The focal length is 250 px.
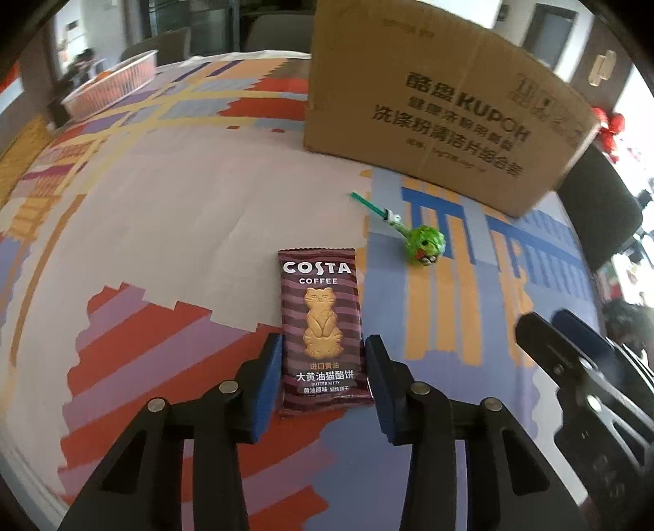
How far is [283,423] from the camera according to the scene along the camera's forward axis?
4.21 inches

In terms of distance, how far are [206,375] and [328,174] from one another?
0.166 meters

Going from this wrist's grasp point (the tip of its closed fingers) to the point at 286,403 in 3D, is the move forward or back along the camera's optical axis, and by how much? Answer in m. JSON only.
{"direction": "back", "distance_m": 0.023}

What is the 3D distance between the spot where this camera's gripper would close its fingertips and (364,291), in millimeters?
38

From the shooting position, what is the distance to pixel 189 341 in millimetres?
120

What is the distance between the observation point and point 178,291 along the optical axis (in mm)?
132

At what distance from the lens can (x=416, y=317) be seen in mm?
140

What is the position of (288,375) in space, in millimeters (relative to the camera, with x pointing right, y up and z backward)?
(-17, -45, -110)

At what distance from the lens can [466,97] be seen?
4.61 inches

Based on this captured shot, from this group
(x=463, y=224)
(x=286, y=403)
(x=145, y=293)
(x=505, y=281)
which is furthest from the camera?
(x=463, y=224)

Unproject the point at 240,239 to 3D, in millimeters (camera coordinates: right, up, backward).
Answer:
(-53, 24, -152)

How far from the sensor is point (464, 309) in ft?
0.480

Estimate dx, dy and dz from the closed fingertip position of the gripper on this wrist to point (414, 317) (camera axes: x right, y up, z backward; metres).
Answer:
(0.053, 0.012, -0.010)

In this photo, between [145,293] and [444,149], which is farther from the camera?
[444,149]

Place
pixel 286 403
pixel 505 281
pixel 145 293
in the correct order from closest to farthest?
1. pixel 286 403
2. pixel 145 293
3. pixel 505 281

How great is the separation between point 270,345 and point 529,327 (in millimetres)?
126

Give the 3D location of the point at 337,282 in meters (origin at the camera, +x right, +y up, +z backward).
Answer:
(0.007, -0.002, -0.134)

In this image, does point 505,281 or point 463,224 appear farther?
point 463,224

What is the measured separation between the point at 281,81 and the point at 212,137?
7.39 inches

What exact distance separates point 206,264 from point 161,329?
48 millimetres

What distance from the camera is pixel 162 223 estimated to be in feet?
0.500

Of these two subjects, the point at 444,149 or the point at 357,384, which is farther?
the point at 444,149

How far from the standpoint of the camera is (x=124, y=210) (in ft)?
0.509

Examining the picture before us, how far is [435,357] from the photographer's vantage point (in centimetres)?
13.0

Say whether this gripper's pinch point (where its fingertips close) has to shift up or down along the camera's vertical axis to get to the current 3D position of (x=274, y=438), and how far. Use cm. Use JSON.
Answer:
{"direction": "down", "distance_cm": 4.3}

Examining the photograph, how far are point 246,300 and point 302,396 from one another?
0.060 meters

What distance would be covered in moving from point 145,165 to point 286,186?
0.152 metres
